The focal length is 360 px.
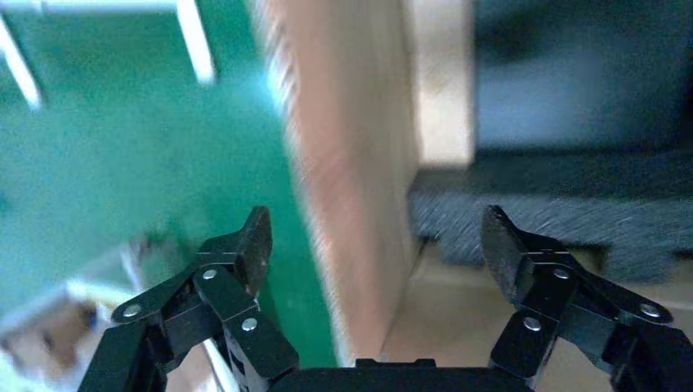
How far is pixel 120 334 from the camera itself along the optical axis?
87 mm

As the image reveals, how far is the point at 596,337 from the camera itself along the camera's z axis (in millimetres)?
100

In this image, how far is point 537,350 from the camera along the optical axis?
7.9 centimetres

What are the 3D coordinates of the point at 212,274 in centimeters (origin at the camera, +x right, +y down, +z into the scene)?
(-4.2, 2.3, 11.0)

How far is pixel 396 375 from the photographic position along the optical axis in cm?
7.4

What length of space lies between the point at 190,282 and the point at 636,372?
12.4cm

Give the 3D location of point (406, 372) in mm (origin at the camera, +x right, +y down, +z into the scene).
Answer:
(12, 36, 74)

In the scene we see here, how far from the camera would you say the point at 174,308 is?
0.102 meters

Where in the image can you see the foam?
(565, 216)

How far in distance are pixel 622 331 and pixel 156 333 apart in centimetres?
12.5

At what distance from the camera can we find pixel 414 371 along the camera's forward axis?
2.92 inches

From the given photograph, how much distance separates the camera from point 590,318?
0.327ft

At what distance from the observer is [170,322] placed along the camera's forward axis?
0.098m
